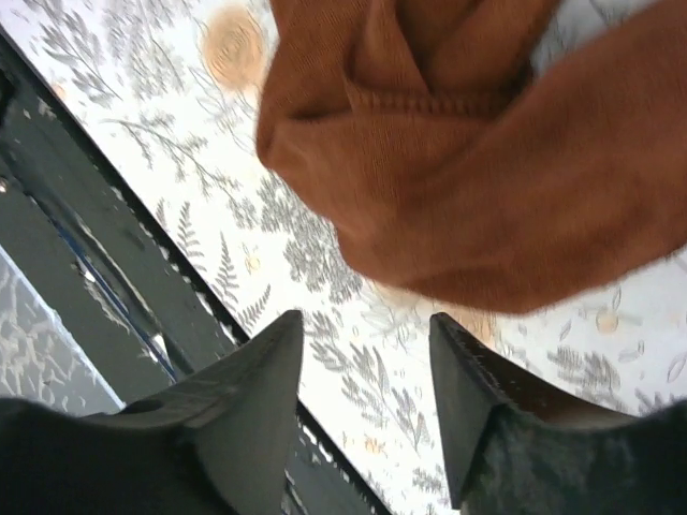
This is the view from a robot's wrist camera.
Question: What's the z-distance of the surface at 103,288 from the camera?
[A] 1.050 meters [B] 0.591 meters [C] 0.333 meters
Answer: C

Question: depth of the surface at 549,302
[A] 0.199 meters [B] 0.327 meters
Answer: A

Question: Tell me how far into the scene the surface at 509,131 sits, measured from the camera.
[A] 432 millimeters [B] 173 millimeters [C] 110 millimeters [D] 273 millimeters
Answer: B

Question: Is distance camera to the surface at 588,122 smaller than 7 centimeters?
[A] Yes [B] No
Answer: B

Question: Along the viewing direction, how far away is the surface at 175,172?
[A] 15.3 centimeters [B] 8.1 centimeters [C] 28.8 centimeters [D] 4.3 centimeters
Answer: C

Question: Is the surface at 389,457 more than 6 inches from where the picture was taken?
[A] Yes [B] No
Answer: A

